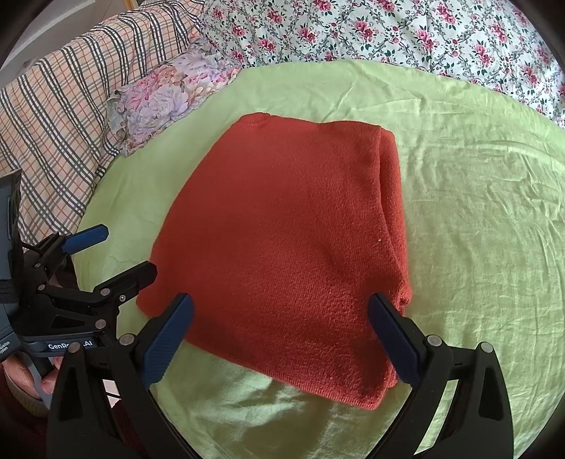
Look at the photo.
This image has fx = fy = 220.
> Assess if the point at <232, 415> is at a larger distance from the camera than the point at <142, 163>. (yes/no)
no
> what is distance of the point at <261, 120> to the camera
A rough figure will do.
approx. 0.31 m
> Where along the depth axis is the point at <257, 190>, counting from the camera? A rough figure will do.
approx. 0.21 m
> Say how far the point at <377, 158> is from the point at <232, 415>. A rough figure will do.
approx. 0.27 m
